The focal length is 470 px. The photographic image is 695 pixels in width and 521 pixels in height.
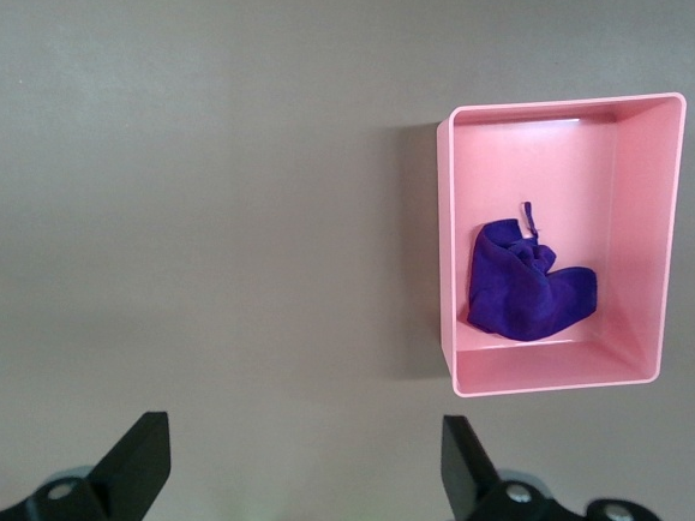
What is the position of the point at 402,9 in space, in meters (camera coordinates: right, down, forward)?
(0.063, -0.288, 0.526)

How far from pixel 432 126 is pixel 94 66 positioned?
15.87 inches

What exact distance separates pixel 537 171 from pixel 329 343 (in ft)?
1.127

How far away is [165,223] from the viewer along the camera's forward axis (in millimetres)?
574

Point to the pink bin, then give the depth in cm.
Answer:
[447,256], 54.8 cm

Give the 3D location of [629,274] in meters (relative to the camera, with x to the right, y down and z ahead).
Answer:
(0.344, 0.017, 0.567)

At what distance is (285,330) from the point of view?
614 millimetres

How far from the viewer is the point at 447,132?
0.496 metres

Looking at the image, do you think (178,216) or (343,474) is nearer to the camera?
(178,216)

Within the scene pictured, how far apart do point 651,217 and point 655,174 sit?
0.048m

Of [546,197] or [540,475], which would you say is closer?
[546,197]

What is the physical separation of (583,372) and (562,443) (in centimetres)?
17.2

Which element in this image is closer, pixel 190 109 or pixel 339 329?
pixel 190 109

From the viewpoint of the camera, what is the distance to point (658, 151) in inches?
19.80

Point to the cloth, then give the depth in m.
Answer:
[529, 294], 0.564 m

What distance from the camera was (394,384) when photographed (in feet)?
2.094

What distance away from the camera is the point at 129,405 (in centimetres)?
63.2

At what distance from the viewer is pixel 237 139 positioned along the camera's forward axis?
0.554 metres

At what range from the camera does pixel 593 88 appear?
553 mm
